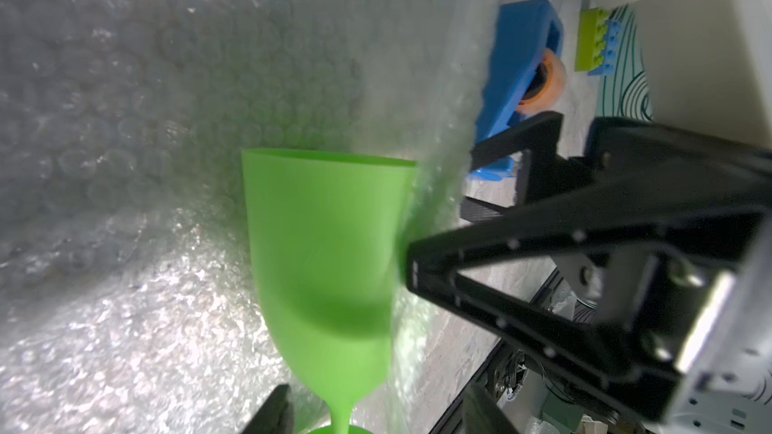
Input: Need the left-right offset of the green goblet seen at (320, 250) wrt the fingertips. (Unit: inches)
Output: 0.7 to the left
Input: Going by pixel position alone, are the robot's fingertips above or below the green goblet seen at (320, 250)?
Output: below
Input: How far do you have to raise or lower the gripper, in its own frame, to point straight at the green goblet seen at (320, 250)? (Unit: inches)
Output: 1.4 up
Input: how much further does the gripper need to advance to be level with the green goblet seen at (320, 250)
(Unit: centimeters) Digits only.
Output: 2.1
